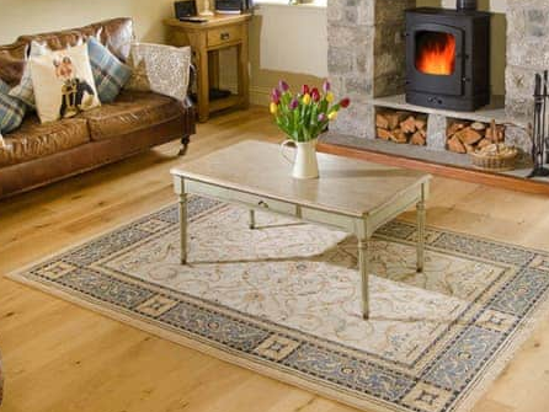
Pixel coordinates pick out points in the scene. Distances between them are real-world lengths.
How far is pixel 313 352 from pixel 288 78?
14.2ft

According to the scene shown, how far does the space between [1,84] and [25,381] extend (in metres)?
2.61

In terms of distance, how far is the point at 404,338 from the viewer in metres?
4.13

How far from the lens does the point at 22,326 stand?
438cm

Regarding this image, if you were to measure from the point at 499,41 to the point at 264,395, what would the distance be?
12.2 feet

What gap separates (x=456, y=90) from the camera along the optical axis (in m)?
6.47

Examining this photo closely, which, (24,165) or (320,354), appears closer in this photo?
(320,354)

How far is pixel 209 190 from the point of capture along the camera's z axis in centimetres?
469

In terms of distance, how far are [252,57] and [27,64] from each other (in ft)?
8.22

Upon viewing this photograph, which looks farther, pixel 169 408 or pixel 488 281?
pixel 488 281

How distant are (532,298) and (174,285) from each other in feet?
5.44

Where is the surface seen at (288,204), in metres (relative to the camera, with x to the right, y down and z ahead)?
(0.06, -0.01, 4.42)

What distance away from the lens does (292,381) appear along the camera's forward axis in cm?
385

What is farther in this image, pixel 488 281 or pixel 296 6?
pixel 296 6

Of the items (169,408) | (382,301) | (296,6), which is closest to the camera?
(169,408)

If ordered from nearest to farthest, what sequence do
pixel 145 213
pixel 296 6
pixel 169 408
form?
pixel 169 408, pixel 145 213, pixel 296 6

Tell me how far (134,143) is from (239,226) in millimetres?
1380

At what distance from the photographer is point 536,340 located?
411 cm

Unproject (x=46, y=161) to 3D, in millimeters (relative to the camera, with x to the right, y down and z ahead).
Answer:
(-1338, -260, 5867)

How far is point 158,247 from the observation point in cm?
517

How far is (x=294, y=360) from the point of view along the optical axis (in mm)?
3992

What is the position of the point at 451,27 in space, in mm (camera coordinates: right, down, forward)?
(1149, -1161, 6424)

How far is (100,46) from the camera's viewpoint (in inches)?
264
